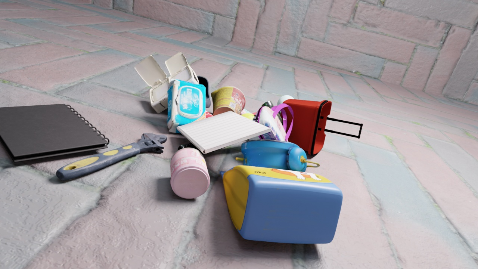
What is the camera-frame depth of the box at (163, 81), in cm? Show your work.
Edges: (150, 102), (195, 72)
Real size across the view: about 15.1 cm
Size in pixels = sqrt((195 - 150)^2 + (102 - 72)^2) = 54 px
Focal length: about 340 px
Depth = focal length * real size / size in pixels = 340 * 15.1 / 54 = 95.1 cm
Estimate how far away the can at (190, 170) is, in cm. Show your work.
Edges: (189, 147), (189, 199)
Real size across the view: about 9.3 cm
Size in pixels = 199 - 147 = 52 px
Depth = focal length * real size / size in pixels = 340 * 9.3 / 52 = 60.8 cm
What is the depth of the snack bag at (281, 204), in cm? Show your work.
Edges: (226, 199), (341, 210)
Real size across the view: about 20.5 cm
Size in pixels = sqrt((341 - 226)^2 + (210 - 199)^2) = 116 px
Depth = focal length * real size / size in pixels = 340 * 20.5 / 116 = 60.1 cm
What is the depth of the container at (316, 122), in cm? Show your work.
Edges: (292, 127), (362, 127)
Real size across the view: about 18.9 cm
Size in pixels = 362 - 292 = 70 px
Depth = focal length * real size / size in pixels = 340 * 18.9 / 70 = 91.8 cm
